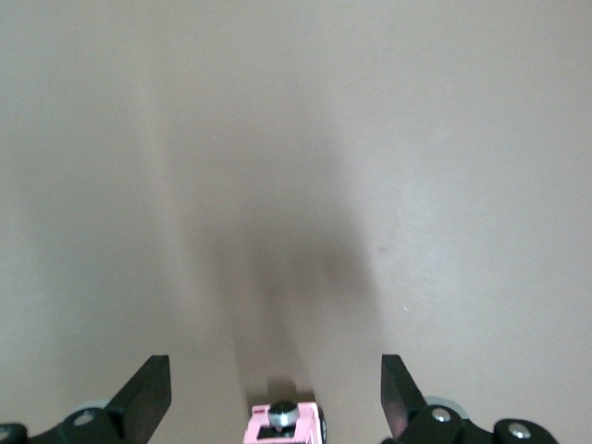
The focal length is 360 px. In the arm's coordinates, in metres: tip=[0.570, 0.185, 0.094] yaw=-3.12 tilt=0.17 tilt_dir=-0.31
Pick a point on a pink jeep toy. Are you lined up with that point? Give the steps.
Pink jeep toy: at (280, 423)
Going straight down, the gripper lands at: (307, 304)
Offset right in the image: about -0.016 m
Offset up in the image: about -0.075 m
Image right, in the arm's axes = (cos(yaw), sin(yaw)) = (cos(-3.12), sin(-3.12)) = (-1.000, -0.022)
Image up, in the arm's axes = (-sin(yaw), cos(yaw)) = (0.022, -1.000)
Move = offset right * image right + offset up * image up = -0.016 * (-1.000, -0.022) + (-0.075) * (0.022, -1.000) = (0.014, 0.075) m
Goal = tip + move = (0.570, 0.185) + (0.014, 0.075) = (0.584, 0.260) m
Length of the move = sqrt(0.014^2 + 0.075^2) = 0.076 m
Lined up (within 0.02 m)? 0.076 >= 0.02, so no
